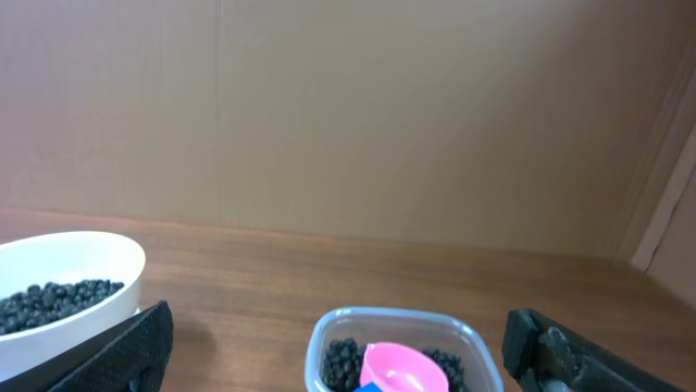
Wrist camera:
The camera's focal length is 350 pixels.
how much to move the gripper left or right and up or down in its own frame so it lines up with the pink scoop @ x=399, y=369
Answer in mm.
Right 50 millimeters, down 209 millimeters
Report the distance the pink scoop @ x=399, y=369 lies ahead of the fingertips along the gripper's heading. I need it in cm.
Approximately 15.6 centimeters
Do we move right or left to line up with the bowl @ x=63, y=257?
Left
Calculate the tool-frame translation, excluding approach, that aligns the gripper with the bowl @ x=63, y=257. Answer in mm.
Left 313 millimeters, down 152 millimeters
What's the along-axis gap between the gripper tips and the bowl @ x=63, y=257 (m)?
Approximately 0.250 meters
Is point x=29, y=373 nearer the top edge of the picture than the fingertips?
No
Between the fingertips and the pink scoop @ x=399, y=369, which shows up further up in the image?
The fingertips
